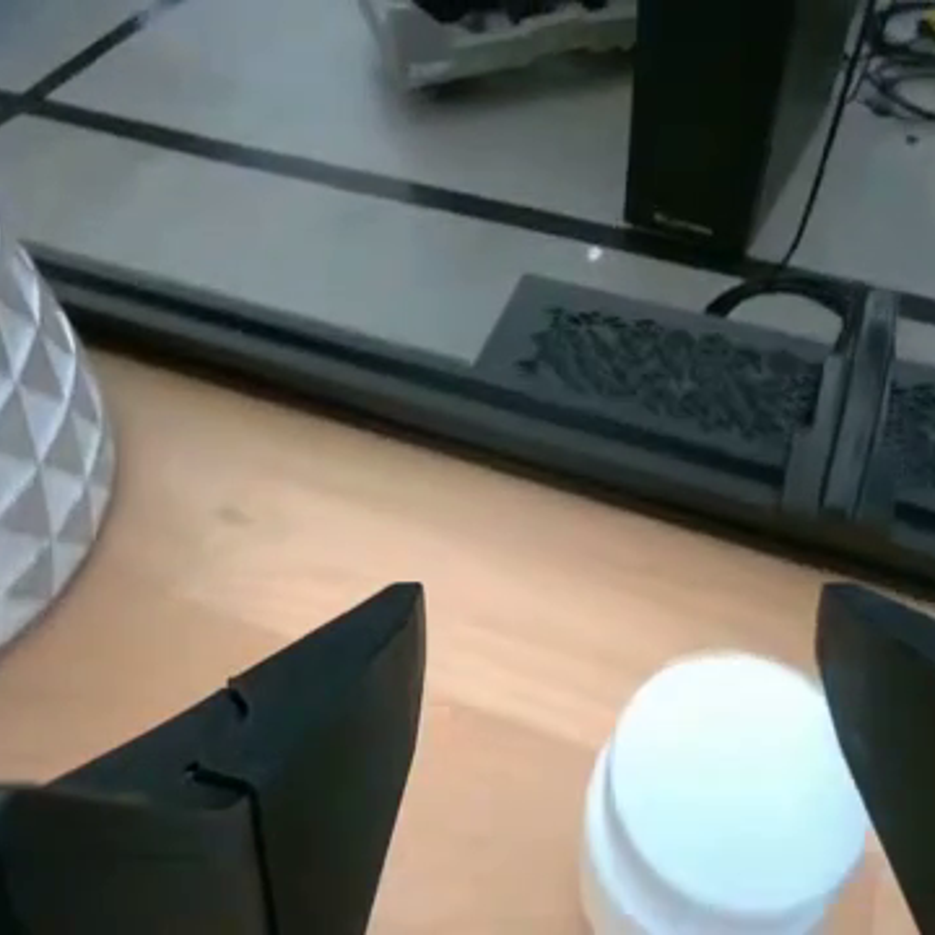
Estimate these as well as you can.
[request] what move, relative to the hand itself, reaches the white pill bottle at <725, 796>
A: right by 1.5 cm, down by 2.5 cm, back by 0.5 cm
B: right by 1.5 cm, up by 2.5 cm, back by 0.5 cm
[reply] A
